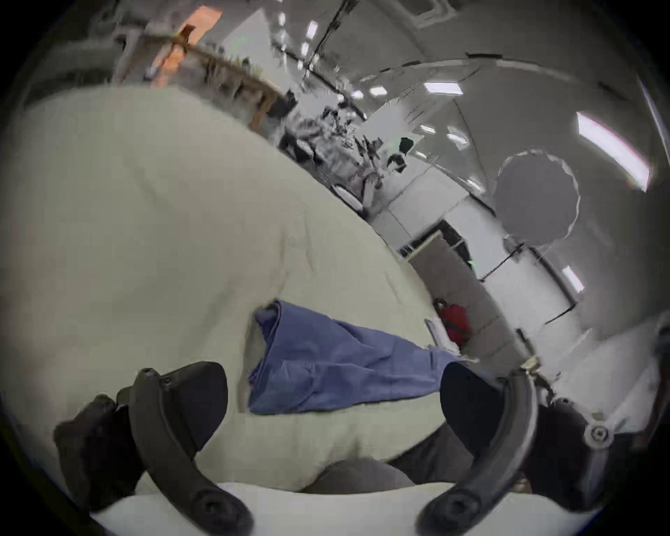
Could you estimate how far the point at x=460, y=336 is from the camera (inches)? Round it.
That's 36 in.

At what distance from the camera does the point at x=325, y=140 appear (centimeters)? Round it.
Somewhere near 419 cm.

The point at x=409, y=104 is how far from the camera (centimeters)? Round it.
Roughly 435 cm.

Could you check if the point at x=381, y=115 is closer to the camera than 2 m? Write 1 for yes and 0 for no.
0

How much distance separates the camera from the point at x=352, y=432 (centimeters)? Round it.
18 cm from the camera.

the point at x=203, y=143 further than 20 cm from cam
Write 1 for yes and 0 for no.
1

